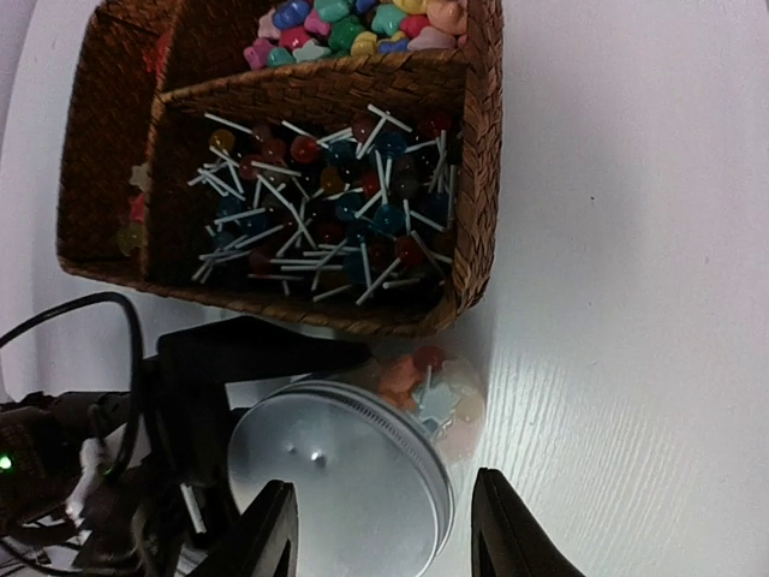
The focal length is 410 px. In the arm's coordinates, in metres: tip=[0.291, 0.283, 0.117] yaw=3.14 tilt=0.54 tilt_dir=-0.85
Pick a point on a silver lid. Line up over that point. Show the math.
Silver lid: pixel (375, 498)
Spot straight below the gripper: (401, 461)
Offset right in the picture ~ -0.009 m
Offset up in the picture ~ -0.016 m
Picture right, in the arm's axes = (cos(yaw), sin(yaw)) = (cos(3.14), sin(3.14)) = (-1.000, 0.002)
Picture up, in the arm's axes = (-sin(yaw), cos(yaw)) = (-0.002, -1.000)
Move = offset right * picture right + offset up * picture up = -0.009 * (-1.000, 0.002) + (-0.016) * (-0.002, -1.000) = (0.009, 0.016) m
Goal = tip + move = (0.291, 0.283) + (0.009, 0.016) = (0.300, 0.299) m
Distance to move = sqrt(0.009**2 + 0.016**2) = 0.018 m
Already lined up (within 0.02 m)? 0.018 < 0.02, so yes
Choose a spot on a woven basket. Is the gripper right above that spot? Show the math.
Woven basket: pixel (121, 105)
Spot straight below the gripper: (401, 461)
Offset right in the picture ~ -0.232 m
Offset up in the picture ~ 0.181 m
Picture right, in the arm's axes = (cos(yaw), sin(yaw)) = (cos(3.14), sin(3.14)) = (-1.000, 0.002)
Picture up, in the arm's axes = (-sin(yaw), cos(yaw)) = (-0.002, -1.000)
Move = offset right * picture right + offset up * picture up = -0.232 * (-1.000, 0.002) + 0.181 * (-0.002, -1.000) = (0.232, -0.181) m
Goal = tip + move = (0.291, 0.283) + (0.232, -0.181) = (0.523, 0.102) m
Distance to move = sqrt(0.232**2 + (-0.181)**2) = 0.294 m
Lined up (within 0.02 m)? 0.294 >= 0.02, so no
